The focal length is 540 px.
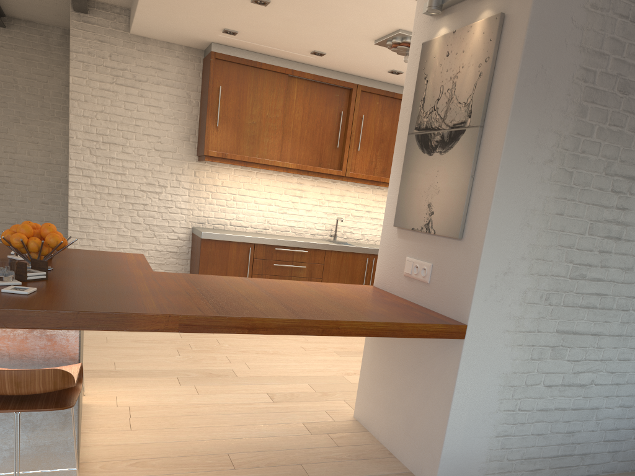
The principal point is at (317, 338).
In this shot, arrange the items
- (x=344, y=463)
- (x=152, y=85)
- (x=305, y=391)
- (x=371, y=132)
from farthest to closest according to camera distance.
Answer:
(x=371, y=132), (x=152, y=85), (x=305, y=391), (x=344, y=463)

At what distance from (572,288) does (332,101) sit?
432 centimetres

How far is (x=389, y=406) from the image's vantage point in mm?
3290

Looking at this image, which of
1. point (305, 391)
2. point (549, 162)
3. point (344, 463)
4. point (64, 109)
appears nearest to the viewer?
point (549, 162)

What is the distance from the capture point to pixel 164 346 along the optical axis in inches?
187

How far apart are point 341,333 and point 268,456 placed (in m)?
1.01

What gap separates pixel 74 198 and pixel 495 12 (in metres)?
4.79

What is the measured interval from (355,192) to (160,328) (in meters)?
5.36

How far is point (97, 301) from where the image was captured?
213 centimetres

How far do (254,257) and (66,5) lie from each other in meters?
3.27

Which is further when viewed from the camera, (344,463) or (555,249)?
(344,463)

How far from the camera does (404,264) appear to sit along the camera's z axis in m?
3.16

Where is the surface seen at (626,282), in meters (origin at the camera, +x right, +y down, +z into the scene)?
(1.68, -0.31, 2.94)

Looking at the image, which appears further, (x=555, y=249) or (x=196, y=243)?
(x=196, y=243)

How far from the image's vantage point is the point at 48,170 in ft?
23.0

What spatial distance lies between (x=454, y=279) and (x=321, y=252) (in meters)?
3.80

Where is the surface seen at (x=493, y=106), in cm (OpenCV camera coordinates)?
(81, -107, 248)

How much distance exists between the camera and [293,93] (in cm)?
598

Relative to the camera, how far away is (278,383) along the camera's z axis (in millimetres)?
4194

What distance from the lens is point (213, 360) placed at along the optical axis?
4.54 metres

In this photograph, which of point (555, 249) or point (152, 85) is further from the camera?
point (152, 85)

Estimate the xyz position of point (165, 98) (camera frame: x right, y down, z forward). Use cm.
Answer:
(-165, -261, 587)

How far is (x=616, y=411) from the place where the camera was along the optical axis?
3.21 meters
